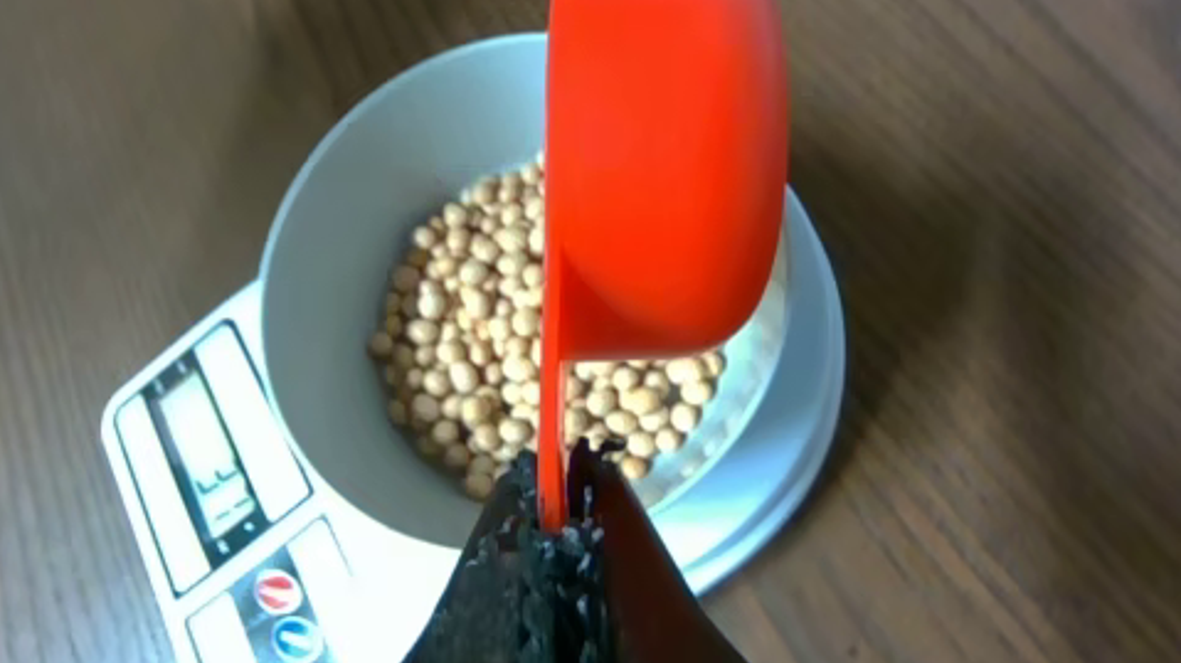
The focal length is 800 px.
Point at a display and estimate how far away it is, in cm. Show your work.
Pixel: (213, 474)
Endpoints: (180, 382), (234, 525)
Size in the image = sqrt((234 - 180)^2 + (525 - 382)^2) = 153 px
Real size ≈ 5.0 cm
Depth = focal length * real size / size in the image = 800 * 5.0 / 153 = 26.1 cm
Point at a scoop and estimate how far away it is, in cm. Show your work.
Pixel: (669, 117)
Endpoints: (546, 226), (777, 231)
Size in the image = sqrt((777 - 546)^2 + (231 - 226)^2) = 231 px
Real size ≈ 2.9 cm
Depth = focal length * real size / size in the image = 800 * 2.9 / 231 = 10.0 cm
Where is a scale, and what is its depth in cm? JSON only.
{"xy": [294, 587], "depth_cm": 22.5}
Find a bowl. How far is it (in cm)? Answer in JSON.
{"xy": [442, 129], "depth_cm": 20.9}
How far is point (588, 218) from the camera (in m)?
0.093
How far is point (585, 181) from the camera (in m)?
0.093
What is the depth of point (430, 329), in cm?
21.0
